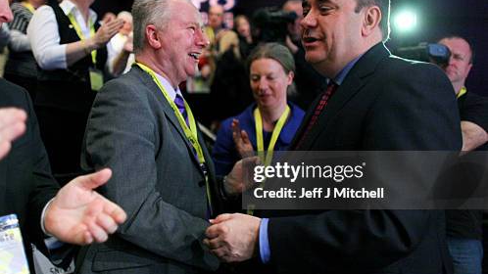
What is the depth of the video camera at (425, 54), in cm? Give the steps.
Opposite edges: (395, 49), (448, 62)
True size: about 25.0 cm
Size in the image = sqrt((448 - 395)^2 + (62 - 49)^2) = 55 px
Focal length: about 530 px
Distance = focal length * true size / size in the image = 530 * 25.0 / 55 = 240.9 cm
